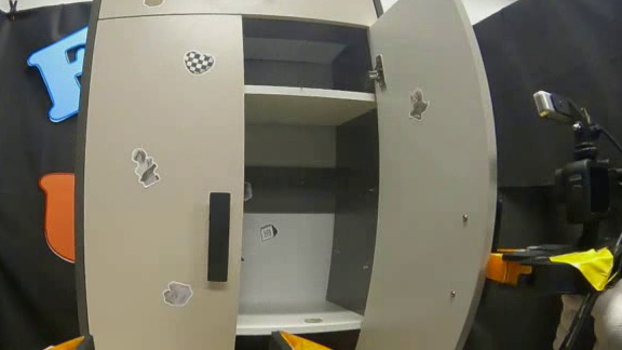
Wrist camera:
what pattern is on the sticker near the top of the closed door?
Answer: black and white checkered
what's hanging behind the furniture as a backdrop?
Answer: black fabric or sheeting
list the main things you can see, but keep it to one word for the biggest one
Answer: cabinet
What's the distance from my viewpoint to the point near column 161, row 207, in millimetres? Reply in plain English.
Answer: Estimated at 401 mm.
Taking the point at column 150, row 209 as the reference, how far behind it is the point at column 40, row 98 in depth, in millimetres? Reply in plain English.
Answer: Around 160 mm deeper.
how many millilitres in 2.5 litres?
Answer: 2500 ml
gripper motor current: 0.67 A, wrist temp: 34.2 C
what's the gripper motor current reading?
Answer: The gripper motor current is 0.67 A.
